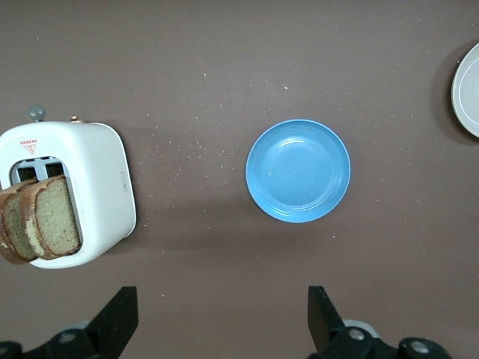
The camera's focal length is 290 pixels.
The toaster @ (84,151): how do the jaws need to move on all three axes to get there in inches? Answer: Left by 8.9 inches, up by 3.3 inches and forward by 10.7 inches.
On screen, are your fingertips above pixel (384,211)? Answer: No.
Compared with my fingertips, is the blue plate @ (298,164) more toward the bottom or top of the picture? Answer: Top.
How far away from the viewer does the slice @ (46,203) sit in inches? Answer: 14.9 inches.
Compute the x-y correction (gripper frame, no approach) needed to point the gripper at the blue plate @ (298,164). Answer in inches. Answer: Right by 4.7 inches and up by 2.4 inches.
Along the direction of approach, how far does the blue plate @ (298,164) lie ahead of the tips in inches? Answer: 16.0 inches.
